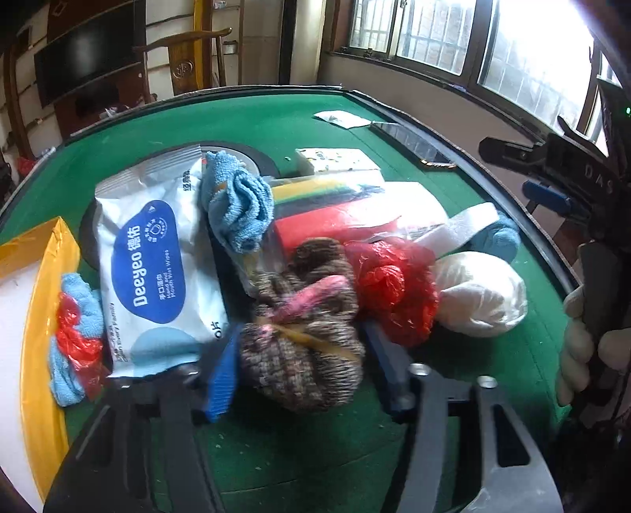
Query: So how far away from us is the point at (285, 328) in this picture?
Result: 10.0cm
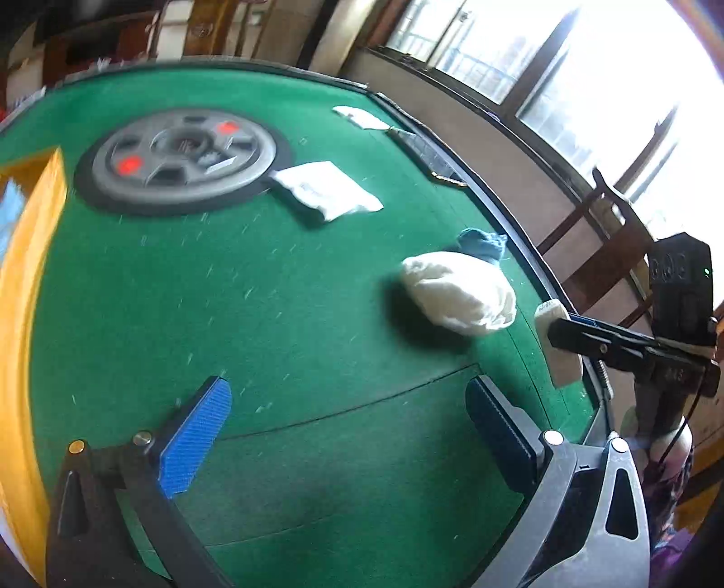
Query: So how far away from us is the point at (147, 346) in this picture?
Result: 11.1cm
